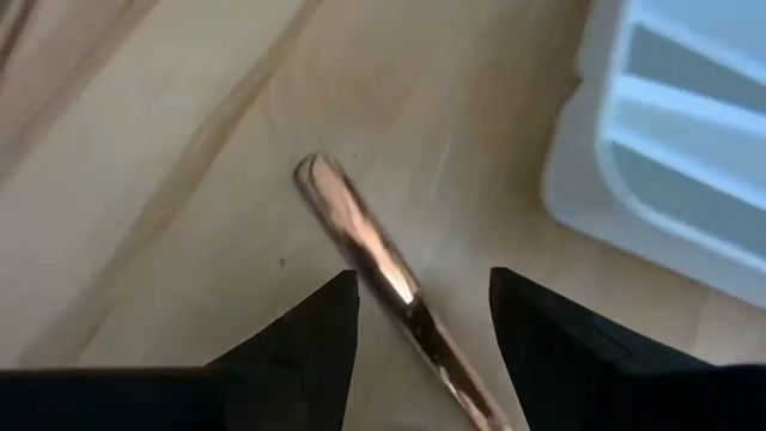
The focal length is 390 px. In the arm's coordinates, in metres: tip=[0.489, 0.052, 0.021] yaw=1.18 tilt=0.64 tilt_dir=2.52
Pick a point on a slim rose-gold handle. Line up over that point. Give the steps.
Slim rose-gold handle: pixel (358, 244)
Going straight down, the gripper lands at: (405, 290)
Gap right in the picture ≈ -0.016 m
Gap up in the picture ≈ 0.015 m
Picture right, in the arm's axes = (cos(yaw), sin(yaw)) = (cos(1.18), sin(1.18)) = (0.381, 0.925)
Picture up, in the arm's axes = (-sin(yaw), cos(yaw)) = (-0.925, 0.381)
Move = gap right · picture right + gap up · picture up = -0.016 · (0.381, 0.925) + 0.015 · (-0.925, 0.381) = (-0.020, -0.009) m
New position = tip + move = (0.489, 0.052) + (-0.020, -0.009) = (0.469, 0.043) m
Distance to move = √((-0.020)² + (-0.009)²) = 0.022 m
Already lined up (within 0.02 m)? 0.022 ≥ 0.02, so no
